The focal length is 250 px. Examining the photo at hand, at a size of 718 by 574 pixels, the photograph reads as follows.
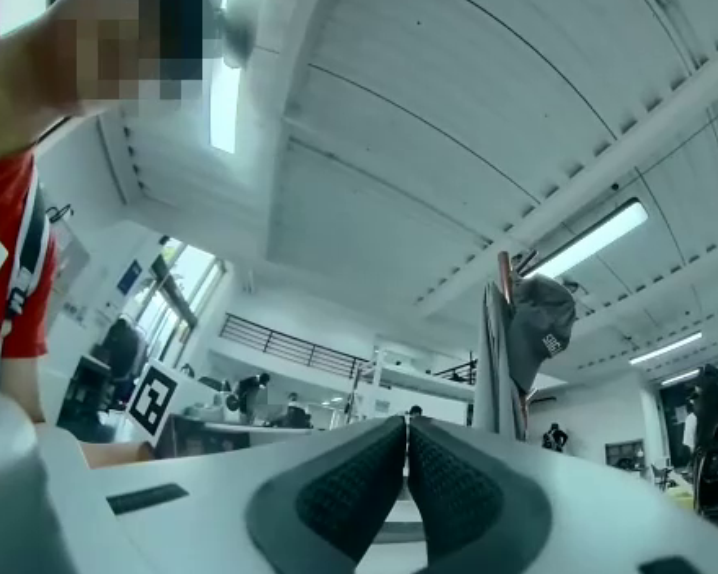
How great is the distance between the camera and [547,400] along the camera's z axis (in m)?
4.963

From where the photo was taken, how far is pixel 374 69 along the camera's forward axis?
1.195 meters

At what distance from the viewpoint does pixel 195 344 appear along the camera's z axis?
22.596 ft

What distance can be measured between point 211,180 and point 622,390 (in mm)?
7749

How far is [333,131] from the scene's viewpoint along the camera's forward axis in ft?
5.265

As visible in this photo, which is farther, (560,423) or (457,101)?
(560,423)

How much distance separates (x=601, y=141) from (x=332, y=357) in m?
8.537

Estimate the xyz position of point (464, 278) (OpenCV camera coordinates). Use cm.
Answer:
(107.8, -9.3, 238.1)

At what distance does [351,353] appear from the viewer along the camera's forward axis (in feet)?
28.240

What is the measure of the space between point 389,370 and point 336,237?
1.422 meters

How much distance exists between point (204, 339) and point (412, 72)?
869.0cm

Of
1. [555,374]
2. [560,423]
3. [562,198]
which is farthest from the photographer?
[560,423]

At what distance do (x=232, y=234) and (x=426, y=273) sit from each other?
2.225 meters

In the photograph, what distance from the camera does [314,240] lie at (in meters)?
2.654

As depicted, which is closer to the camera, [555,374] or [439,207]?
[439,207]

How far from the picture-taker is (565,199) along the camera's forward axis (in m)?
1.338

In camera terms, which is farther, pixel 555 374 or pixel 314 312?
pixel 314 312

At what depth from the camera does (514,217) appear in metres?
1.756

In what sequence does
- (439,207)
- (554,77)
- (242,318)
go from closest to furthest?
(554,77), (439,207), (242,318)

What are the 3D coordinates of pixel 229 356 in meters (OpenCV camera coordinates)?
(-4.465, 2.318, 8.099)

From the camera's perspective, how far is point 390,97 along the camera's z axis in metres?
1.311

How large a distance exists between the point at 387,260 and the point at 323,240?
705mm

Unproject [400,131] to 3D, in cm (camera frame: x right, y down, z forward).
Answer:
(24.5, -105.5, 148.7)
